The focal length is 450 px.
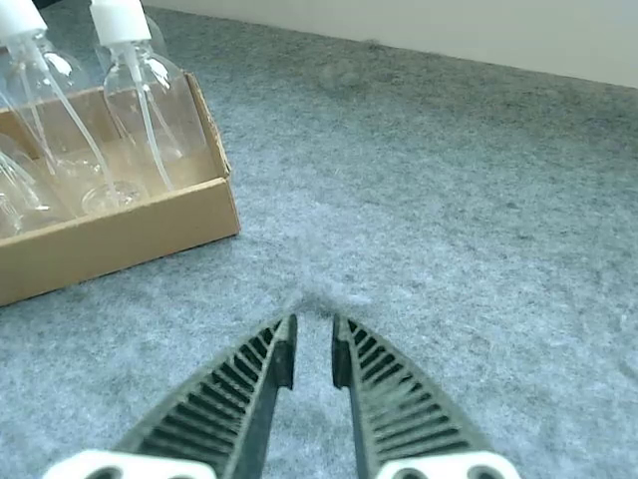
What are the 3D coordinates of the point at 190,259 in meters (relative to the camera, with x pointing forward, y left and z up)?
(0.256, 0.079, -0.011)

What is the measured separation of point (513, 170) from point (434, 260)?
100 millimetres

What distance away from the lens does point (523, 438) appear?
0.179 m

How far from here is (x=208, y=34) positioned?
1.611 feet

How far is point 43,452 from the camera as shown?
0.185m

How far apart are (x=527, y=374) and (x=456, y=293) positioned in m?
0.050

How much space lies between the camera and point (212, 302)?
9.21 inches

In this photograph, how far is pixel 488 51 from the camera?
1.316 ft

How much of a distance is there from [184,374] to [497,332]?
14.7 cm

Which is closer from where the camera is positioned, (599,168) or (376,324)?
(376,324)

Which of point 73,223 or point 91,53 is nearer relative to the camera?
point 73,223

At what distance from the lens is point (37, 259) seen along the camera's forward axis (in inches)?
8.91

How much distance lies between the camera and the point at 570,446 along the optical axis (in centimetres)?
17.5

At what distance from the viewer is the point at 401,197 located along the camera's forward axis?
28.4 cm

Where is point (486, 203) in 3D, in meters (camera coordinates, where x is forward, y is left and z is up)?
(0.276, -0.096, 0.023)

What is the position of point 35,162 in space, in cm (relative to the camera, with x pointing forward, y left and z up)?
(32.8, 21.5, 5.7)

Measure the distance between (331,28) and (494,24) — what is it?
6.52 inches

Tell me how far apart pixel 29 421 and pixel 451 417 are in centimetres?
19.2

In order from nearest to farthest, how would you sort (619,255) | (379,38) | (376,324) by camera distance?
(376,324)
(619,255)
(379,38)

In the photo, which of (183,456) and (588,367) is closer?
(183,456)

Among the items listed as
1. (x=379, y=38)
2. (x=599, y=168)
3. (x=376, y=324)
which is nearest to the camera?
(x=376, y=324)

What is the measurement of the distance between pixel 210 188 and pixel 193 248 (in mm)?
45

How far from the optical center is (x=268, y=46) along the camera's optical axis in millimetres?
459
